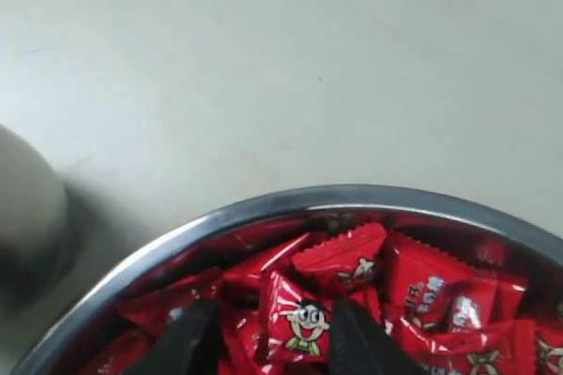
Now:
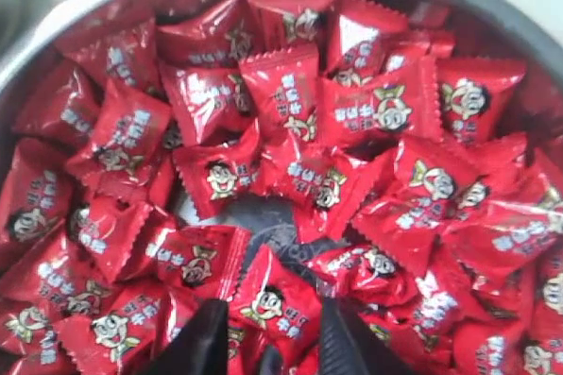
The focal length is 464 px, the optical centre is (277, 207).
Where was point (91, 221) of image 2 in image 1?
out of view
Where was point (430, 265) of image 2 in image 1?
out of view
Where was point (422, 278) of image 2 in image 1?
out of view
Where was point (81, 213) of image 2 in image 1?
out of view
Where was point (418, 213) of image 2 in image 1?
out of view
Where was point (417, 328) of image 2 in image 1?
out of view
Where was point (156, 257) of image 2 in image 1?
out of view
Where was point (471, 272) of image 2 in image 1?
out of view
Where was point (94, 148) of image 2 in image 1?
out of view
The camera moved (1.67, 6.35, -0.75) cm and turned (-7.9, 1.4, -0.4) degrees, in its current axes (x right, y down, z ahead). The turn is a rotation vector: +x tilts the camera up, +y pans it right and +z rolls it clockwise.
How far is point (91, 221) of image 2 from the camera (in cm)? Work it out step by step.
Match in image 1: out of view, so can't triangulate
Estimated depth ≈ 16.1 cm
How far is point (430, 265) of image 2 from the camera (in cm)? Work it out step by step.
Match in image 1: out of view, so can't triangulate
Estimated depth ≈ 15.6 cm
